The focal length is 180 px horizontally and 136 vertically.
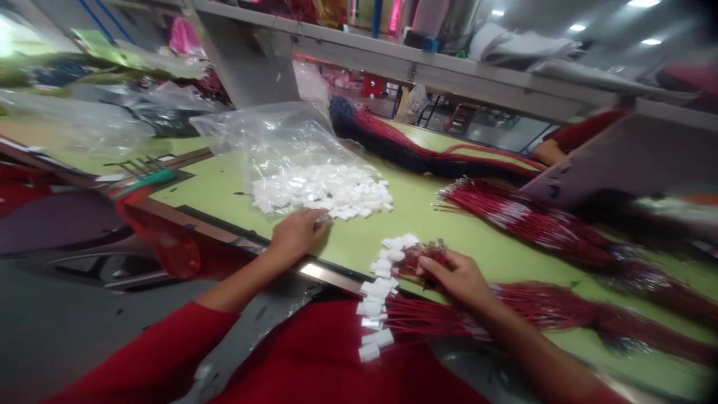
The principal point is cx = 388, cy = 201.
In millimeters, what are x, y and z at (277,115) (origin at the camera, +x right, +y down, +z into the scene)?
(-258, -265, 413)

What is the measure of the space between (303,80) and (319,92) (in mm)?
67

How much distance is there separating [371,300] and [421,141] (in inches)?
30.86

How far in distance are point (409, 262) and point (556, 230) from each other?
0.368m

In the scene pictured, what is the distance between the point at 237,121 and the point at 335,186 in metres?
0.250

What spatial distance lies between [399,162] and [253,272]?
0.527 m

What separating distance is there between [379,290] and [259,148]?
1.507 ft

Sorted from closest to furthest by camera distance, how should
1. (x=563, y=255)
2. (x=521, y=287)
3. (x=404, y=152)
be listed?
(x=521, y=287), (x=563, y=255), (x=404, y=152)

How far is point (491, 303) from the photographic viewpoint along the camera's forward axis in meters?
0.234

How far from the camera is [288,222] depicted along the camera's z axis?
0.310 m

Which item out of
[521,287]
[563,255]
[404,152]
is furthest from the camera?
[404,152]

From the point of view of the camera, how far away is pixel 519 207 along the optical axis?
464 millimetres

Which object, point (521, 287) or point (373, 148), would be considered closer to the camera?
point (521, 287)

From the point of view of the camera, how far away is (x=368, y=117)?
0.877m

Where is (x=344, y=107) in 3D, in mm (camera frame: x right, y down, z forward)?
(-213, -596, 851)

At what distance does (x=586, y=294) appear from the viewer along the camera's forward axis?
1.236ft

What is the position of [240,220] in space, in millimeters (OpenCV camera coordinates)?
(-317, 51, 382)

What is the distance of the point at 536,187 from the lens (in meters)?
0.518

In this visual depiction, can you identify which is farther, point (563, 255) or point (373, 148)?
point (373, 148)

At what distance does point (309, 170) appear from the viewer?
460mm

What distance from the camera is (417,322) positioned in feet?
0.930

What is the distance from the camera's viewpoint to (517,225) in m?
0.429
